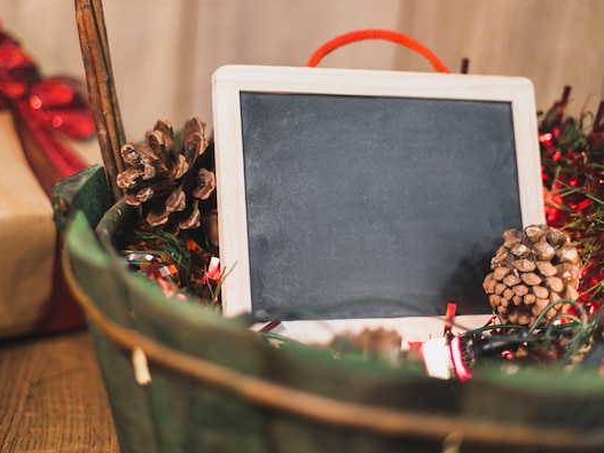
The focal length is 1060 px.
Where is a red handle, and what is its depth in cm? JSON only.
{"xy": [376, 36], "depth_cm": 72.0}
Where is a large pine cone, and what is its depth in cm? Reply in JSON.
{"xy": [170, 174], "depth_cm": 67.9}
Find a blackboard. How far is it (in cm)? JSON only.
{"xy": [368, 188], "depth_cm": 68.1}
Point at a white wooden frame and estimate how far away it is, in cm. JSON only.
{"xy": [352, 86], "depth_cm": 68.7}
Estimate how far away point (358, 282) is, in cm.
66.4
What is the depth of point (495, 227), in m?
0.699
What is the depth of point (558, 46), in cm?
88.8
